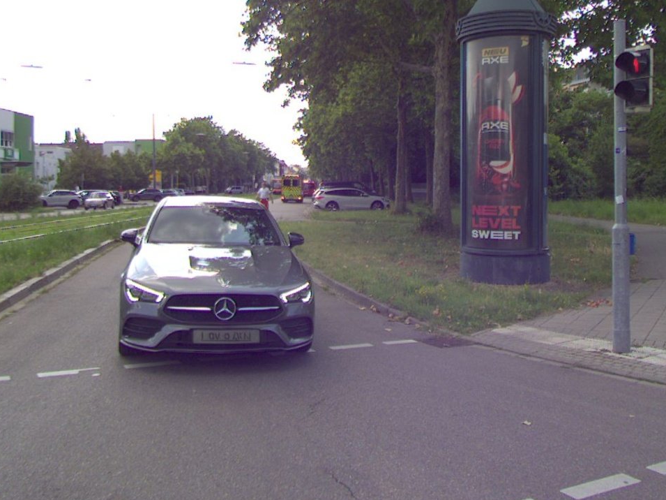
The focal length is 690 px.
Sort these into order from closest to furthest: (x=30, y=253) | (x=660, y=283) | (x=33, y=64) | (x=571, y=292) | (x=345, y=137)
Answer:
(x=571, y=292), (x=660, y=283), (x=30, y=253), (x=33, y=64), (x=345, y=137)

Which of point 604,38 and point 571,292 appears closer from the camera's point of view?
point 571,292

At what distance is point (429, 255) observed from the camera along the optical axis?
14843 millimetres

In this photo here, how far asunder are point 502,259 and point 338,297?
117 inches

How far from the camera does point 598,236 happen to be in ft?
65.7

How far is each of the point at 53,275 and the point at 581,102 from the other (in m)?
67.0

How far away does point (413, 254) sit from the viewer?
14.9m

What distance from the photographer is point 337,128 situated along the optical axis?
40158 mm

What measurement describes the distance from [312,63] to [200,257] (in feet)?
53.1

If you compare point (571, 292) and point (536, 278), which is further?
point (536, 278)

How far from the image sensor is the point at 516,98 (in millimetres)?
11294

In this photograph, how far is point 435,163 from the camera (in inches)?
755

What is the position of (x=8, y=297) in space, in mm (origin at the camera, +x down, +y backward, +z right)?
(575, -8827, -4142)

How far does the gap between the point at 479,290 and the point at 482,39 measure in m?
4.22

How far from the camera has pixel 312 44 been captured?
2117 cm

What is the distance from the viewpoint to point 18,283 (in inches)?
401

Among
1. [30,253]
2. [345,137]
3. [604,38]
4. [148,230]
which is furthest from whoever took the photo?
[345,137]

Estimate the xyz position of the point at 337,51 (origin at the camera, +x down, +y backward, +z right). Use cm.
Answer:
(-609, -2170, 15)

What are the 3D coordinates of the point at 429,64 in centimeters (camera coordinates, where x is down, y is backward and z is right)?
(-545, -2083, 296)

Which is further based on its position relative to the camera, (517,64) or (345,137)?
(345,137)

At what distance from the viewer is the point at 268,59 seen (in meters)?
23.4

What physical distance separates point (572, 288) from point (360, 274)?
3436 millimetres

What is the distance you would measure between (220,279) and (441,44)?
1465cm
